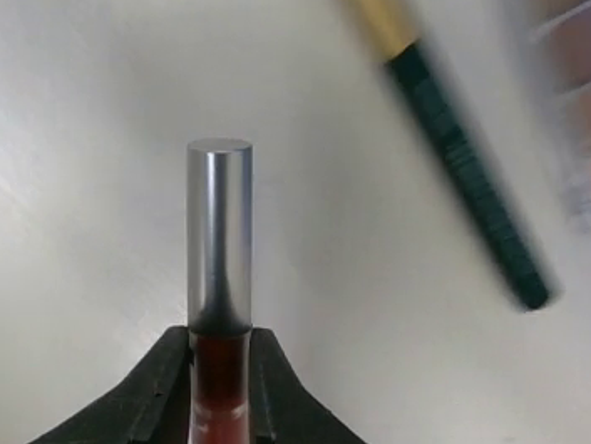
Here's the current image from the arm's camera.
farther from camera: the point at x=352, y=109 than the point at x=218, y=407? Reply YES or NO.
YES
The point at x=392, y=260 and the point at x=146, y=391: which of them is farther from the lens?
the point at x=392, y=260
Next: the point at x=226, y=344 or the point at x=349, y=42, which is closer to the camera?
the point at x=226, y=344
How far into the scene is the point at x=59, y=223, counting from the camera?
19.1 cm
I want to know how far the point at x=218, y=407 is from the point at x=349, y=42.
10.4 cm
